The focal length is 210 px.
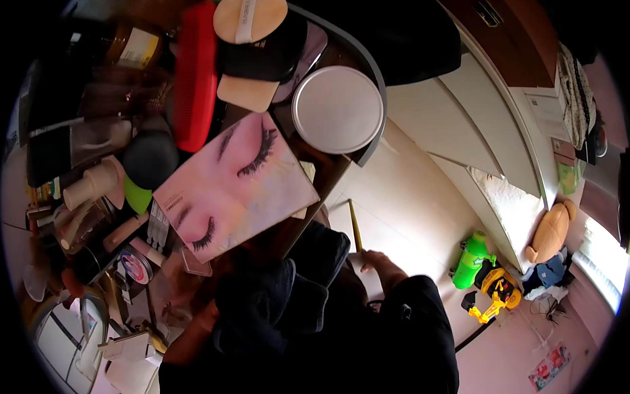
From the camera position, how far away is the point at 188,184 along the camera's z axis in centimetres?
19.8

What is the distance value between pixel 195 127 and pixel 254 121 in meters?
0.063

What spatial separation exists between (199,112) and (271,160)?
0.090 m

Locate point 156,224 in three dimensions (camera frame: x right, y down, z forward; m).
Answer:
(-0.220, 0.036, 0.225)

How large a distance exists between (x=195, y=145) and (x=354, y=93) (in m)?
0.163

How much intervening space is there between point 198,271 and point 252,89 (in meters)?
0.250

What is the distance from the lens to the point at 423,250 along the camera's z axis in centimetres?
130.5

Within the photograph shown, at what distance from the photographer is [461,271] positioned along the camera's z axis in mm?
1160

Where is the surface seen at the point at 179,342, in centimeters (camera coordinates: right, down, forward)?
(-24.6, 25.9, 24.4)

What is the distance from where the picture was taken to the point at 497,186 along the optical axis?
606 millimetres

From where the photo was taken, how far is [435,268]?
134.9 cm

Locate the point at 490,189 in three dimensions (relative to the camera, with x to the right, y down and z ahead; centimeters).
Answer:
(69.7, -3.3, 60.9)

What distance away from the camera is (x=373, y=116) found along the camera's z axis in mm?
175

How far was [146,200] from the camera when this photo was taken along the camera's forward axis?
0.191 meters

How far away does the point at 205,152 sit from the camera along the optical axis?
0.189 m

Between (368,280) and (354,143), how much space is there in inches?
26.49

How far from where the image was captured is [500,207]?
64.2cm
